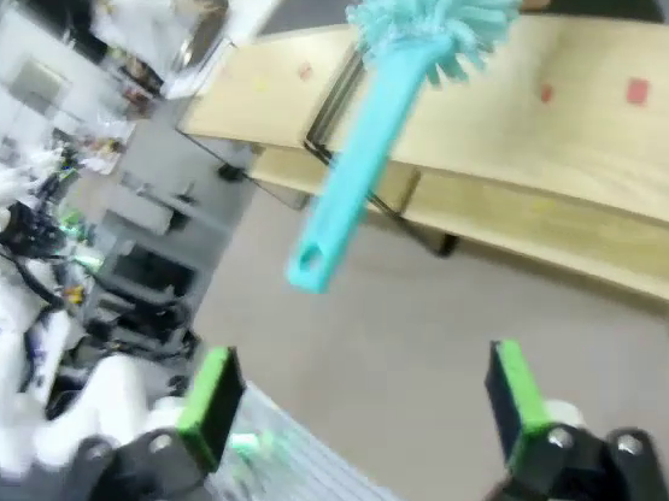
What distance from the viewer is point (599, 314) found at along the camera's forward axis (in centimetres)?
52.9

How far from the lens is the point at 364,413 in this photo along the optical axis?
0.71m

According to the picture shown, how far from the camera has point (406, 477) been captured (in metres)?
0.62

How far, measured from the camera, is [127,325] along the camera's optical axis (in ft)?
7.44

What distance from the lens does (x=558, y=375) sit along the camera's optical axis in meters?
0.54

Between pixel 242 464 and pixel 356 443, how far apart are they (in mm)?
419

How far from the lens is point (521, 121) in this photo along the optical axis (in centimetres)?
34.0

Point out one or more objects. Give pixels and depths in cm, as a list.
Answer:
- teal duster (379, 141): 22.9 cm

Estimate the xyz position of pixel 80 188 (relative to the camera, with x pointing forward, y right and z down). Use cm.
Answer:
(221.1, -148.3, -35.5)

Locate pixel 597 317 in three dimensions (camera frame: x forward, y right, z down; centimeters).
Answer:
(53.0, 37.0, 9.6)

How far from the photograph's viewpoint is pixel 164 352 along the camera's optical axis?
2.42 m

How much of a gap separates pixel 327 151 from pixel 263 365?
566 millimetres

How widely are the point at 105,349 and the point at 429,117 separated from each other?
2.42m

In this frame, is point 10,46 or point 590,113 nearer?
point 590,113

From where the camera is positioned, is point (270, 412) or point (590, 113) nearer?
point (590, 113)

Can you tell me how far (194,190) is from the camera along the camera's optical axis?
2.98 meters

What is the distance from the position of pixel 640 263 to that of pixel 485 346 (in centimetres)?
29.1

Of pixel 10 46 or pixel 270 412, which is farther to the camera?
pixel 10 46
